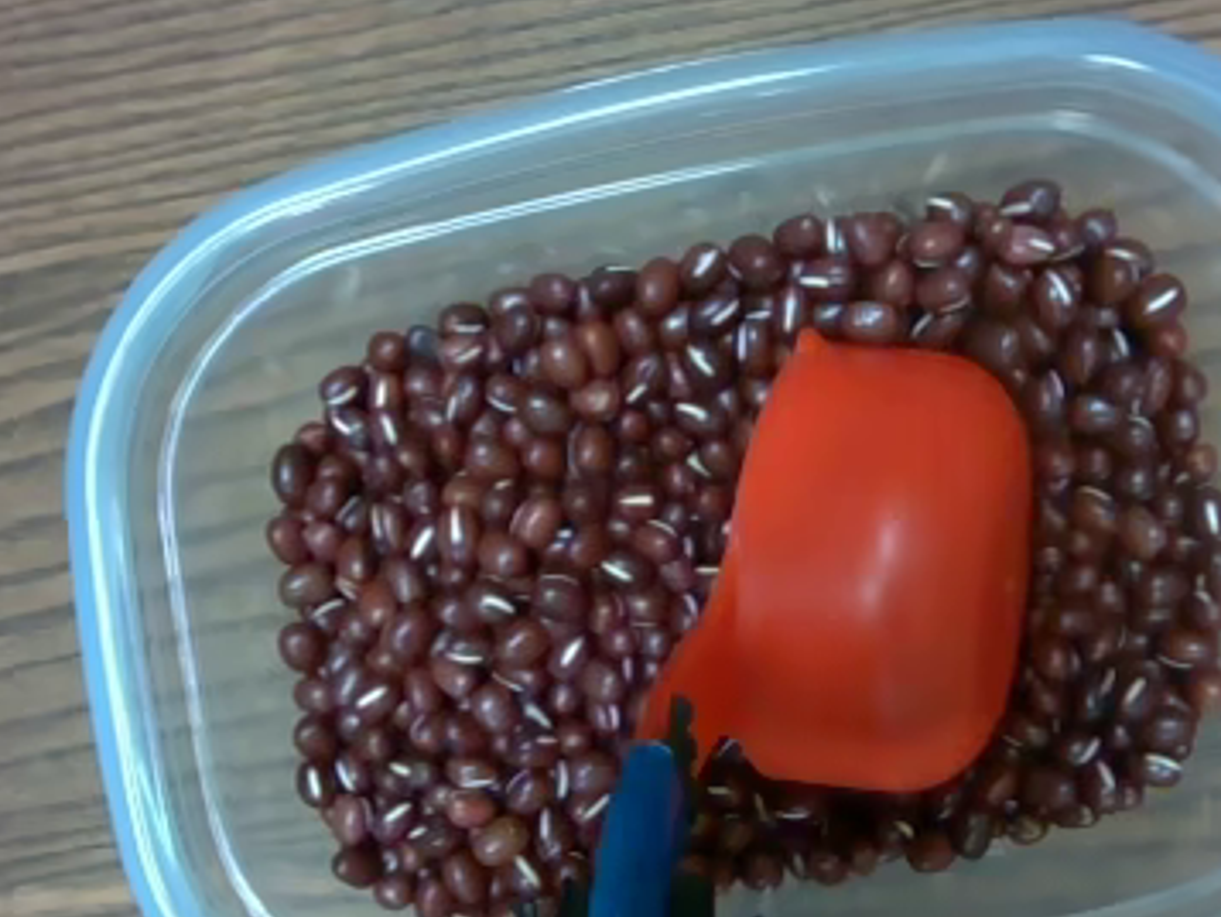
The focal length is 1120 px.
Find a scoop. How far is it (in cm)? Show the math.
Position in the image: (843, 662)
Endpoints: (802, 781), (933, 352)
Size in pixels = √((933 − 802)² + (781 − 352)²) = 449 px
Actual size ≈ 5.7 cm
Distance = focal length × actual size ÷ size in pixels = 1120 × 5.7 ÷ 449 = 14.2 cm
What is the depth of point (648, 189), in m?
0.142
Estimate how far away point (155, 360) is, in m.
0.135
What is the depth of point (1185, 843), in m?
0.194
